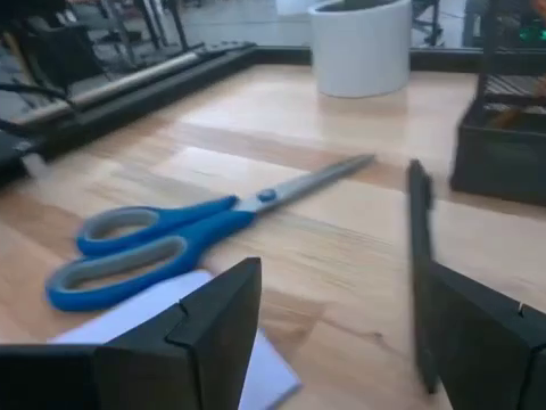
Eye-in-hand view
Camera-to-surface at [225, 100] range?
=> Approximately 16 in.
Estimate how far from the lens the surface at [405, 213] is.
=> Depth: 8 in.
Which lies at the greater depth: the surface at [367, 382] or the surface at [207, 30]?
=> I think the surface at [207, 30].
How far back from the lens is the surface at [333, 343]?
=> Maybe 5 in.
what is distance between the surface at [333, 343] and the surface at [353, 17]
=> Somewhere around 11 in.
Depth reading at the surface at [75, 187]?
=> 11 in from the camera.
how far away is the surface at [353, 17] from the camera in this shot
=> Around 12 in.
